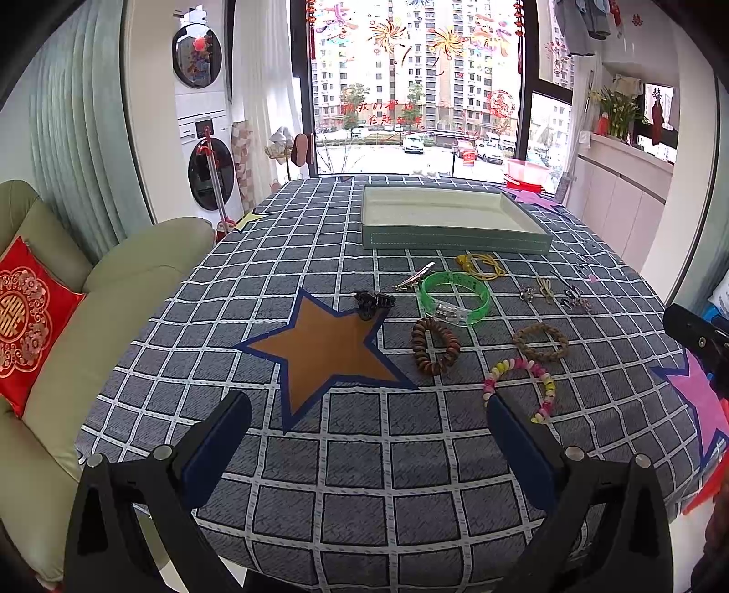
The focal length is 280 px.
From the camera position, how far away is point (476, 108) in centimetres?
165.8

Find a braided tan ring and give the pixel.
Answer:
(541,341)

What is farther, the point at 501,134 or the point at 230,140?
the point at 501,134

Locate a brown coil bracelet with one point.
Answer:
(434, 346)

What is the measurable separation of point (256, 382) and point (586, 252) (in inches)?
21.10

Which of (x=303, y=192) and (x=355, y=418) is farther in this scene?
(x=303, y=192)

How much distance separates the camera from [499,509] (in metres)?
0.130

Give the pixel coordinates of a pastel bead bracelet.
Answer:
(520, 381)

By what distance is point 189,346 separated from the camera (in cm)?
24.1

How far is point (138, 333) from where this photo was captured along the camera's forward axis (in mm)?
248

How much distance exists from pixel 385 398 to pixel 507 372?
106 millimetres

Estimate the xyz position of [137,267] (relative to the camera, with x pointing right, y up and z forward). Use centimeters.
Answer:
(-59.8, 11.6, 54.3)

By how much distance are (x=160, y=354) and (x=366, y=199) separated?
41.8cm

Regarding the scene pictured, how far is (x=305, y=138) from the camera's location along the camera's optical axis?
1.639m

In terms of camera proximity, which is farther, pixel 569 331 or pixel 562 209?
pixel 562 209

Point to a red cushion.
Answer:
[27, 314]

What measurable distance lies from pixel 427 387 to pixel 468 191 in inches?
17.70

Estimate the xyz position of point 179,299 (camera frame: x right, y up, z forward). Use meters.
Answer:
(-0.240, 0.017, 0.300)

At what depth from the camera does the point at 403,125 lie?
6.077 ft

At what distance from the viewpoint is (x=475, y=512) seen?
0.431ft

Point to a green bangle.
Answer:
(454, 303)

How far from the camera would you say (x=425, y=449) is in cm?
16.9

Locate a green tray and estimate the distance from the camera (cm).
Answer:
[455,240], 35.8 cm
